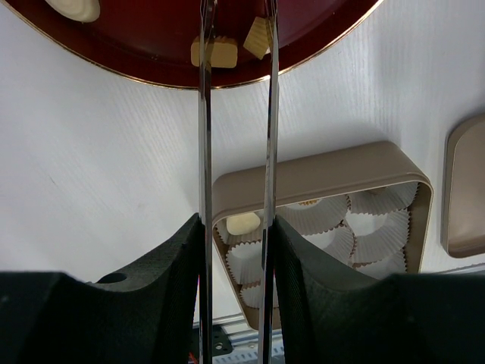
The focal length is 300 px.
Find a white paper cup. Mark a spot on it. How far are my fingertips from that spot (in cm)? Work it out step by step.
Where the fingertips would meet: at (236, 220), depth: about 14.9 cm
White paper cup: at (395, 197), depth: about 27.9 cm
Ahead = object depth - fingertip depth = 27.9 - 14.9 = 13.0 cm
Right of the fingertips: about 14.6 cm
Down from the fingertips: about -0.5 cm
Total distance = sqrt(ahead^2 + right^2 + down^2) = sqrt(13.0^2 + 14.6^2 + (-0.5)^2) = 19.6 cm
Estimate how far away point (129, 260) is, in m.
0.35
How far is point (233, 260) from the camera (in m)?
0.32
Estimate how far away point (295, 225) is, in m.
0.29
